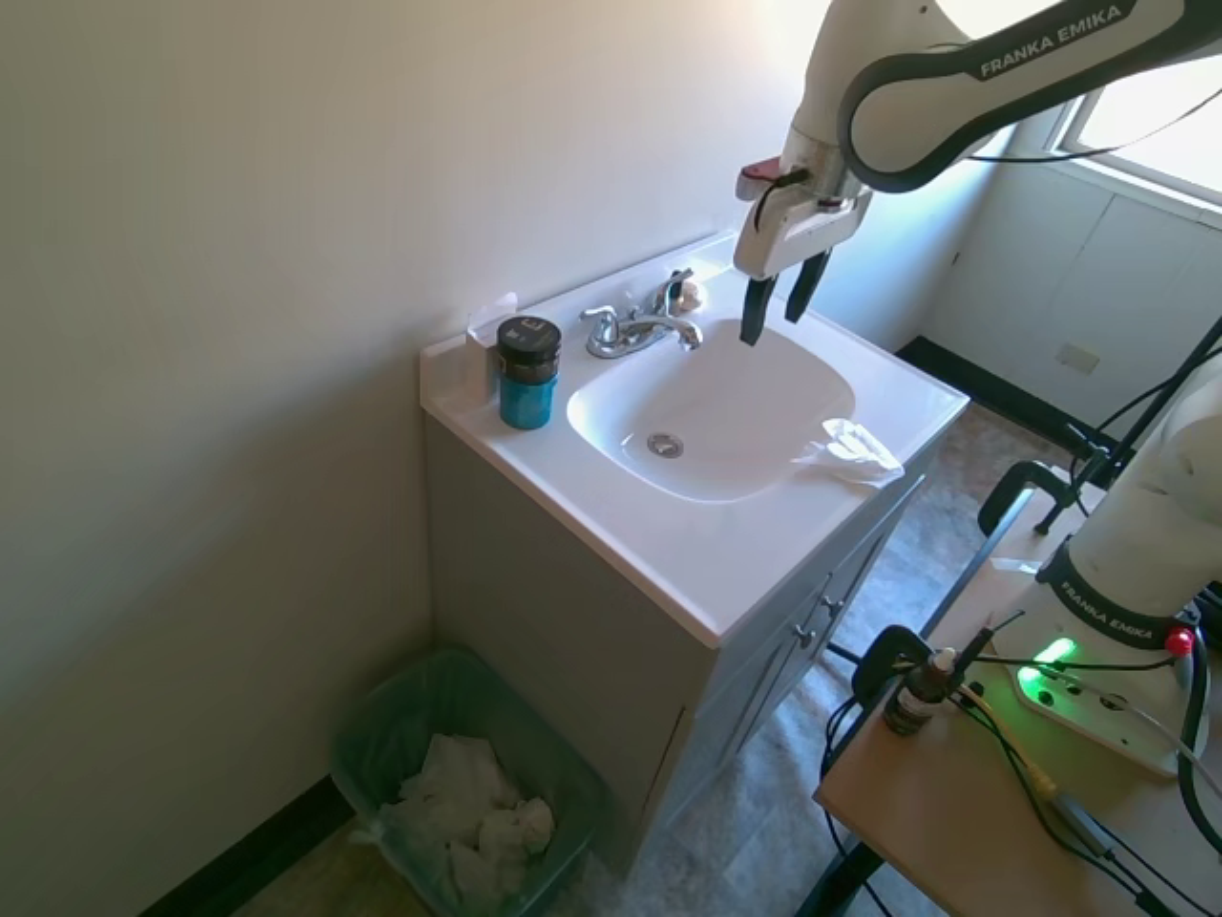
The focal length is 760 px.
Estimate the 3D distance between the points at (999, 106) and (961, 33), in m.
0.132
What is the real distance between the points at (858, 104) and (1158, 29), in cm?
18.6
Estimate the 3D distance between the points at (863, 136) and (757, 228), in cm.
14.1
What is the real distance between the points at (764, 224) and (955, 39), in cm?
20.4
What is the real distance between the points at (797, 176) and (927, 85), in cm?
16.9
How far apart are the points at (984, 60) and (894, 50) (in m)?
0.130
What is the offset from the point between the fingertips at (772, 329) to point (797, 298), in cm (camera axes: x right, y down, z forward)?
3.0, -3.6, 0.8
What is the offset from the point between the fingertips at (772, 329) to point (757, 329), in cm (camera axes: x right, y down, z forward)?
-2.7, 0.8, -4.9
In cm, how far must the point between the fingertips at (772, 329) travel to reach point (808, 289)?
5.9
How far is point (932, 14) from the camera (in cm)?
61.7
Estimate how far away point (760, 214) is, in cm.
69.5
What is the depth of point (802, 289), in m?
0.858
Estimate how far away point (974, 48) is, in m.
0.528
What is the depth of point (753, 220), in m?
0.701
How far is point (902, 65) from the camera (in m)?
0.556
